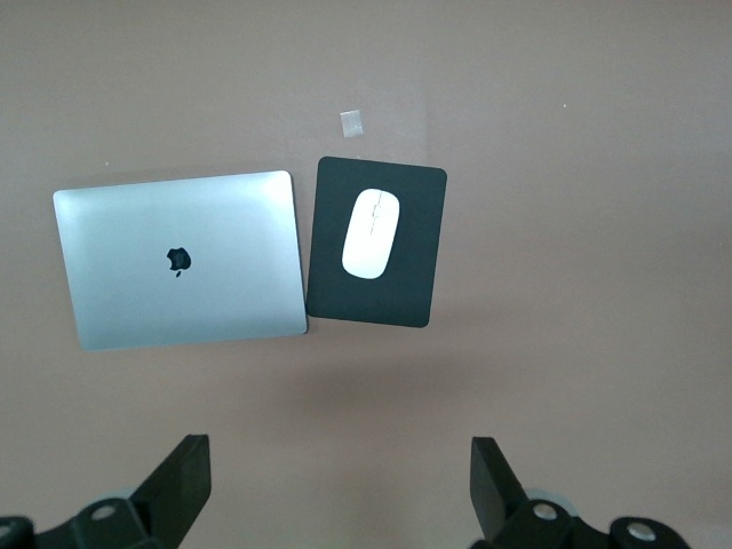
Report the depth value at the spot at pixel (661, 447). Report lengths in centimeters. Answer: 61.3 centimeters
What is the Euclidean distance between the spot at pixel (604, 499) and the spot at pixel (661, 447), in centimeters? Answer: 10.8 centimeters
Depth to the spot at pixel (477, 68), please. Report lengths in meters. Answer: 0.539 meters
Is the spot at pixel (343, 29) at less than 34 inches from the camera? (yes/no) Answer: yes
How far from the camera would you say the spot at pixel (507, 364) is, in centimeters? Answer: 59.5 centimeters
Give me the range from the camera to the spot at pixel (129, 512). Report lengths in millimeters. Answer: 108 millimeters
